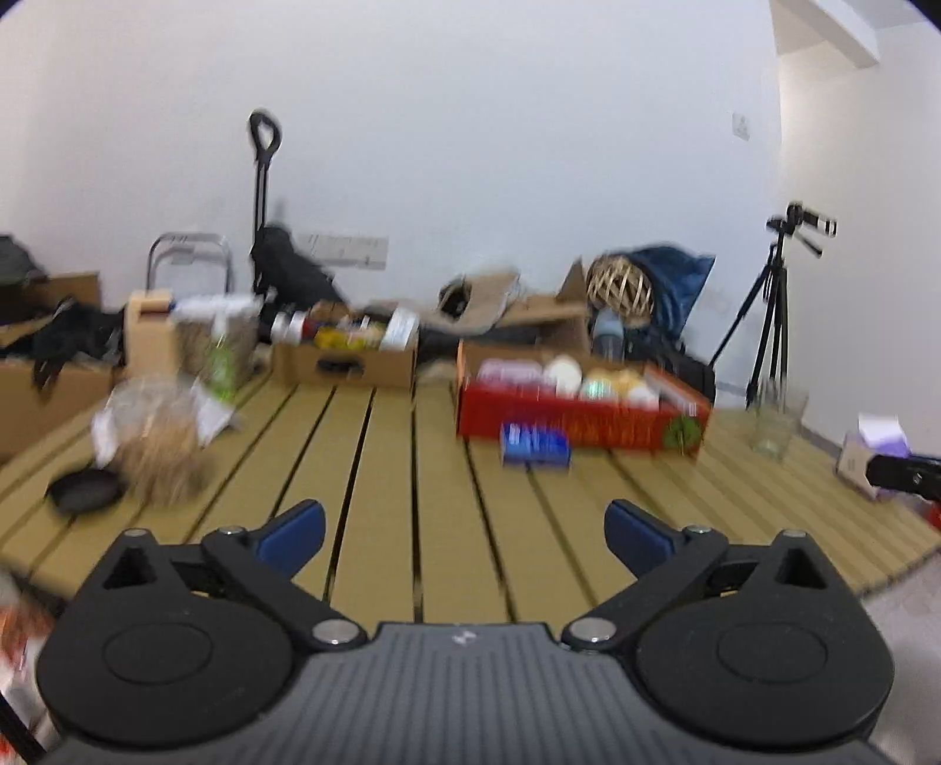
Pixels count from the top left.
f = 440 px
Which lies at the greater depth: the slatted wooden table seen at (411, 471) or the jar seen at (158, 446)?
the slatted wooden table

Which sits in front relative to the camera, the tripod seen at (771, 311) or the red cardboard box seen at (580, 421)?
the red cardboard box

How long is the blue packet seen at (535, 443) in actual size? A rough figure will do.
8 cm

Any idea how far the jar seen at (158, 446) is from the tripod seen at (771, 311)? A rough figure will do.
143 cm

